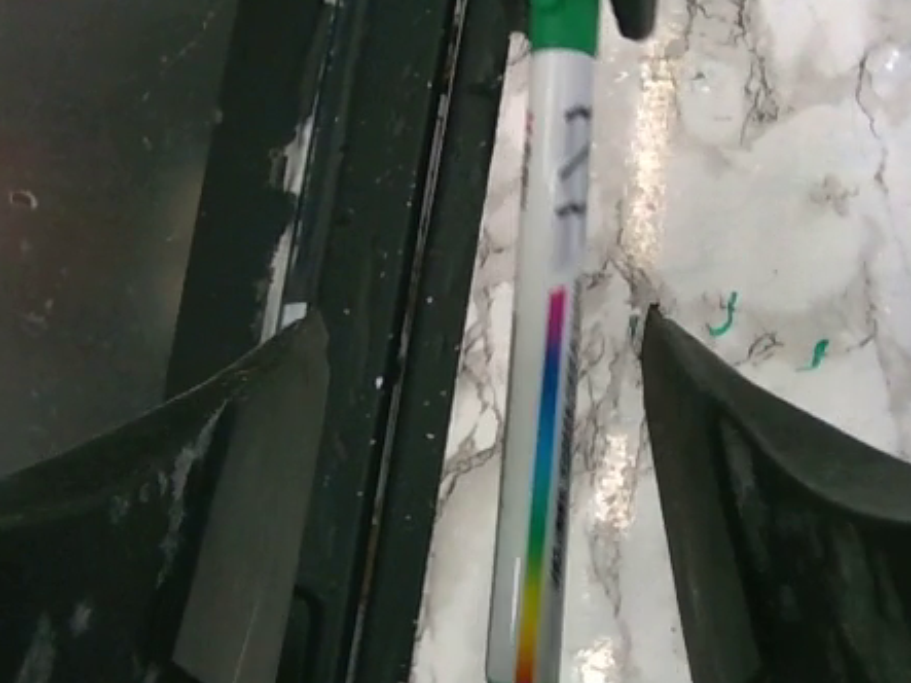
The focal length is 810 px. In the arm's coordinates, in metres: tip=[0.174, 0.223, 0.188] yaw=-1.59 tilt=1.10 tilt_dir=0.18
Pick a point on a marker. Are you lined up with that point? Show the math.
Marker: at (523, 655)
Going straight down, the gripper lands at: (669, 366)
Offset right in the image ~ 0.016 m (measured parallel to the ground, though from here the point appears left of the landing spot)
Offset up in the image ~ -0.046 m
Image right, in the arm's axes = (cos(yaw), sin(yaw)) = (cos(-1.59), sin(-1.59)) = (-0.019, -1.000)
Image up, in the arm's axes = (-sin(yaw), cos(yaw)) = (1.000, -0.019)
Move = offset right * image right + offset up * image up = 0.016 * (-0.019, -1.000) + (-0.046) * (1.000, -0.019) = (-0.046, -0.015) m
Target = tip + move = (0.174, 0.223) + (-0.046, -0.015) = (0.128, 0.208) m
Length of the move = sqrt((-0.046)**2 + (-0.015)**2) = 0.048 m
Lined up (within 0.02 m)? 0.048 >= 0.02, so no
